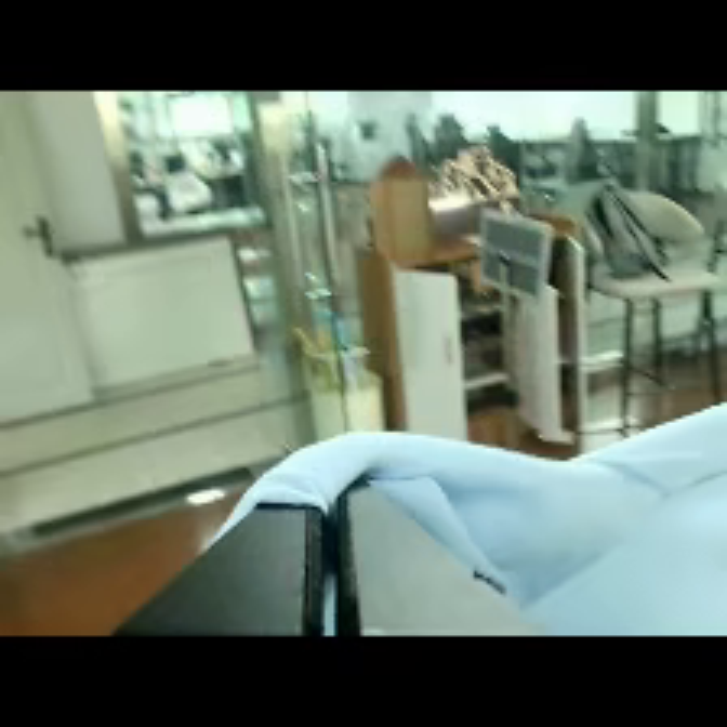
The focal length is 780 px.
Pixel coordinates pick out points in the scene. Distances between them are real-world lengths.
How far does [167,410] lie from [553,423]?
103.7 cm

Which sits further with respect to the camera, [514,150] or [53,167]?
[514,150]

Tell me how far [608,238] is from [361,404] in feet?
3.119

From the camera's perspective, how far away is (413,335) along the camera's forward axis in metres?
1.865

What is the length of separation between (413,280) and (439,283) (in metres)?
0.065

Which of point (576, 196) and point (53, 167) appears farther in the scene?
point (576, 196)

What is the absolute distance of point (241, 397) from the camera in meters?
2.126

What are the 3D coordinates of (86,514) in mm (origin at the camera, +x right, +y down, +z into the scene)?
(-615, 337, 1899)

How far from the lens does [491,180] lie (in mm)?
2075

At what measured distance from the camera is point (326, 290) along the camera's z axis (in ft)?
6.401

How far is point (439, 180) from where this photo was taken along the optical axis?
204.3cm

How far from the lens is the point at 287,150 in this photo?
189.5 cm

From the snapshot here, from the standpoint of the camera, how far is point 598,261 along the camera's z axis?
2301 mm

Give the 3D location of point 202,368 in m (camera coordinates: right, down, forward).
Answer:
(-0.360, -0.021, 2.071)

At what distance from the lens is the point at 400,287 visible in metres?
1.819

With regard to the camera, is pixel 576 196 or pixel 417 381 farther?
pixel 576 196

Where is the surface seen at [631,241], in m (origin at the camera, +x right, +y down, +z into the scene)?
(0.856, -0.393, 2.277)

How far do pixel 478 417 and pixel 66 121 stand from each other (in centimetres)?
130.6

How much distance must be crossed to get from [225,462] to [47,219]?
0.743m

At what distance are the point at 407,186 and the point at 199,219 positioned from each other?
1.668ft

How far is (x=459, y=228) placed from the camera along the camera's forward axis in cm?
199.8
